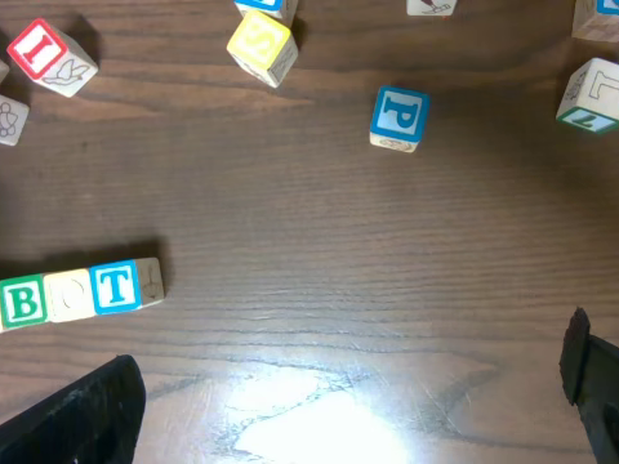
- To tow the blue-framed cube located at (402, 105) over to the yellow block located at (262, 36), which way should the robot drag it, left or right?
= left
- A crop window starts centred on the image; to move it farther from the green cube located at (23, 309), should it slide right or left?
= right
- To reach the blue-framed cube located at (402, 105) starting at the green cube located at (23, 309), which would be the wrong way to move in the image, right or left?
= left
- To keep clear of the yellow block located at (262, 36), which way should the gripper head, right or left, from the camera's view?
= right
